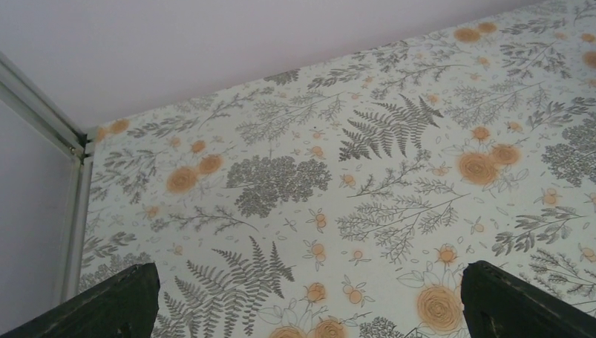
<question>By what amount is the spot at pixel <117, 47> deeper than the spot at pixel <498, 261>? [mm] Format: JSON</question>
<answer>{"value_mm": 110}</answer>
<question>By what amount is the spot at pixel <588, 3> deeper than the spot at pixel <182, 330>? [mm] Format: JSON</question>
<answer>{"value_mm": 211}</answer>
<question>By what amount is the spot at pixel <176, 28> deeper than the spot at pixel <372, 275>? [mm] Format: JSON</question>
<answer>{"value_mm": 105}</answer>
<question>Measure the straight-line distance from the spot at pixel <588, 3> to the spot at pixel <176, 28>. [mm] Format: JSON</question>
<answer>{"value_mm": 663}</answer>
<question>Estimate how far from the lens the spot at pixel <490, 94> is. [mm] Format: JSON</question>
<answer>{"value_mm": 435}</answer>
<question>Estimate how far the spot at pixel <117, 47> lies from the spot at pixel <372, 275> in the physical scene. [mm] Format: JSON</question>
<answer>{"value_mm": 424}</answer>
